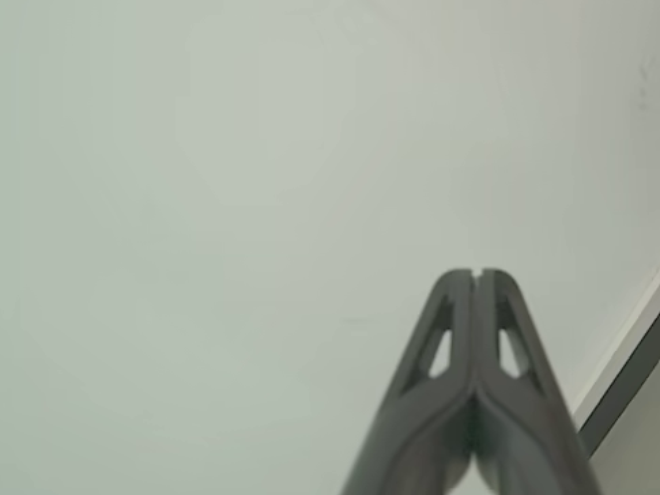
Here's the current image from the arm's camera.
Input: Is the point at (320, 475) farther from the camera than the point at (411, 242)?
Output: yes
Input: In terms of distance to the camera, which is greater: the point at (193, 403) or the point at (372, 106)? Tell me briefly.
Output: The point at (193, 403), it's more distant.
Input: Relative to the point at (10, 234), how far back does the point at (82, 456) sit, in millimetres? Tell me briefly.
Output: That's about 138 mm.
